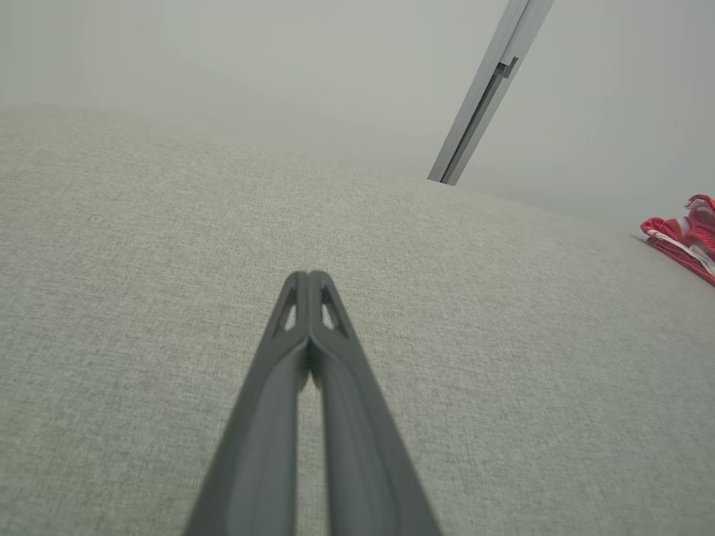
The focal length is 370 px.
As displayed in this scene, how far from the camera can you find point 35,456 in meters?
0.13

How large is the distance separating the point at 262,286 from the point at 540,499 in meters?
0.18

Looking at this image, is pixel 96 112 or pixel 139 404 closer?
pixel 139 404

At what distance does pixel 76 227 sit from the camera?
0.704 ft

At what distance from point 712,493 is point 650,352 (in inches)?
3.92

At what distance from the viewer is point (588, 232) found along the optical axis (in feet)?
1.44

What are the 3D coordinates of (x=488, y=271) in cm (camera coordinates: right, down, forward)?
(10.5, 0.2, 30.8)

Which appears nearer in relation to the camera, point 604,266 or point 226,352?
point 226,352

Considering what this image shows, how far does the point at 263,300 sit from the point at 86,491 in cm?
11.8

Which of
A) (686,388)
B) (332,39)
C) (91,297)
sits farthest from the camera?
(332,39)

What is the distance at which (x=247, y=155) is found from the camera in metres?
0.36

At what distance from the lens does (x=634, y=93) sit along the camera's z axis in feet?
2.28

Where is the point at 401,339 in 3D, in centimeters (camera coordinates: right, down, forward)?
(2.6, 4.2, 22.2)

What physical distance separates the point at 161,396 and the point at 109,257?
0.10 m

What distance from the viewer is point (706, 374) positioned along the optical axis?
0.29 meters

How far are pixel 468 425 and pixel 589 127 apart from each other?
751 millimetres

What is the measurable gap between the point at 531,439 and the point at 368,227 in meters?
0.18

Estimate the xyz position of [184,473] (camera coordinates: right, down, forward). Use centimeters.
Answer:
(-6.9, 8.2, 14.0)

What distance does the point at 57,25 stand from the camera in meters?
0.57

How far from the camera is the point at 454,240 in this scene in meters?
0.33

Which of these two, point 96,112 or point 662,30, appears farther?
point 662,30

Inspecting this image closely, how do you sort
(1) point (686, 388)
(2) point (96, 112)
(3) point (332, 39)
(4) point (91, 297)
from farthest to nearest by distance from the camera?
(3) point (332, 39) → (2) point (96, 112) → (1) point (686, 388) → (4) point (91, 297)

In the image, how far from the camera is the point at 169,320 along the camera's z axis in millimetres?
185
